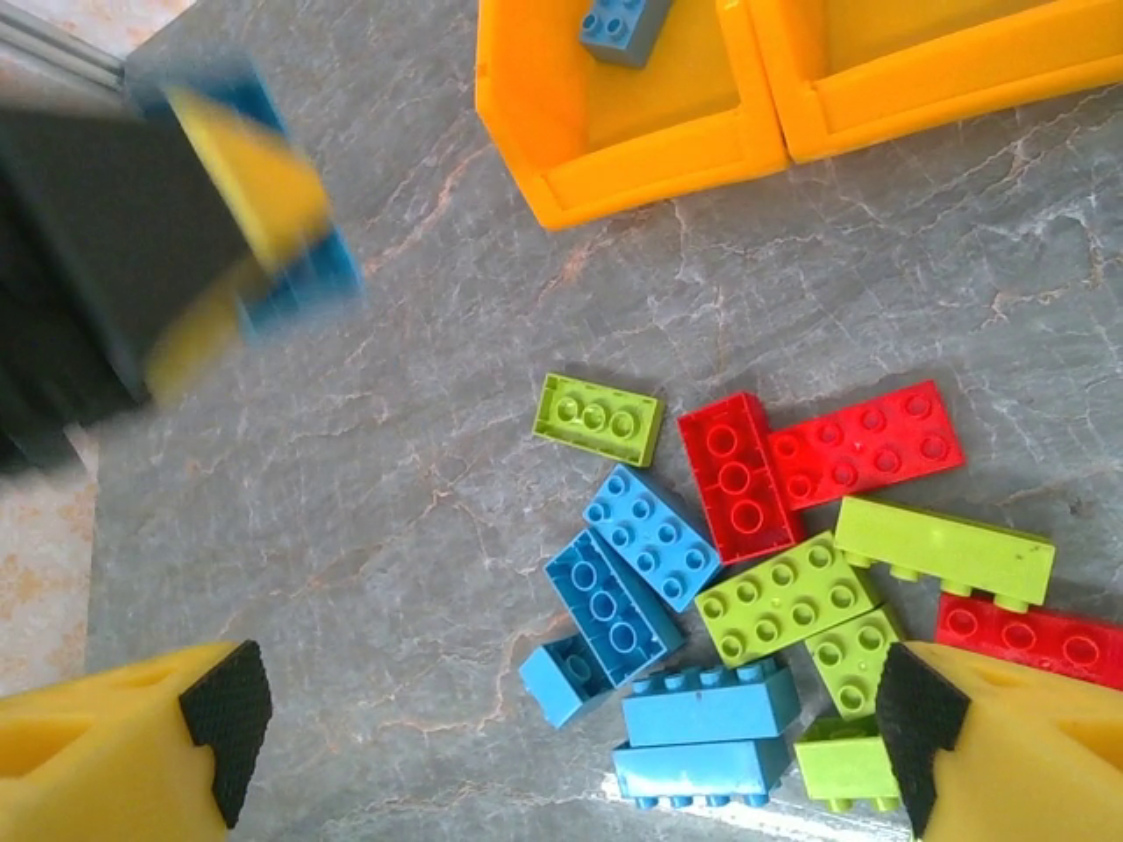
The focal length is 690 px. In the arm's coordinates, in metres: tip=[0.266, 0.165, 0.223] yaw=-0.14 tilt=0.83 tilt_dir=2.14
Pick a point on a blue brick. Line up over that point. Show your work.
Blue brick: at (629, 513)
Spot straight below the gripper: (884, 568)
Error right in the picture ≈ -0.099 m
Error up in the picture ≈ 0.021 m
Picture right, in the arm's axes = (cos(yaw), sin(yaw)) = (cos(-0.14), sin(-0.14)) = (0.990, -0.140)
Picture up, in the arm's axes = (-sin(yaw), cos(yaw)) = (0.140, 0.990)
Move = error right × picture right + error up × picture up = -0.099 × (0.990, -0.140) + 0.021 × (0.140, 0.990) = (-0.095, 0.035) m
New position = tip + move = (0.266, 0.165) + (-0.095, 0.035) = (0.171, 0.200) m
Length of the move = √((-0.095)² + 0.035²) = 0.101 m
Lined up before the move (within 0.02 m)? 0.101 ≥ 0.02, so no
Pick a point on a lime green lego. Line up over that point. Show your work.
Lime green lego: at (804, 592)
Spot straight below the gripper: (884, 568)
Error right in the picture ≈ -0.025 m
Error up in the picture ≈ -0.009 m
Picture right, in the arm's axes = (cos(yaw), sin(yaw)) = (cos(-0.14), sin(-0.14)) = (0.990, -0.140)
Picture up, in the arm's axes = (-sin(yaw), cos(yaw)) = (0.140, 0.990)
Move = error right × picture right + error up × picture up = -0.025 × (0.990, -0.140) + (-0.009) × (0.140, 0.990) = (-0.026, -0.005) m
New position = tip + move = (0.266, 0.165) + (-0.026, -0.005) = (0.240, 0.160) m
Length of the move = √((-0.026)² + (-0.005)²) = 0.026 m
Lined up before the move (within 0.02 m)? 0.026 ≥ 0.02, so no
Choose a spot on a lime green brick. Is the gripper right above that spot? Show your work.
Lime green brick: at (599, 420)
Spot straight below the gripper: (884, 568)
Error right in the picture ≈ -0.122 m
Error up in the picture ≈ 0.066 m
Picture right, in the arm's axes = (cos(yaw), sin(yaw)) = (cos(-0.14), sin(-0.14)) = (0.990, -0.140)
Picture up, in the arm's axes = (-sin(yaw), cos(yaw)) = (0.140, 0.990)
Move = error right × picture right + error up × picture up = -0.122 × (0.990, -0.140) + 0.066 × (0.140, 0.990) = (-0.112, 0.082) m
New position = tip + move = (0.266, 0.165) + (-0.112, 0.082) = (0.154, 0.247) m
Length of the move = √((-0.112)² + 0.082²) = 0.139 m
Lined up (within 0.02 m)? 0.139 ≥ 0.02, so no
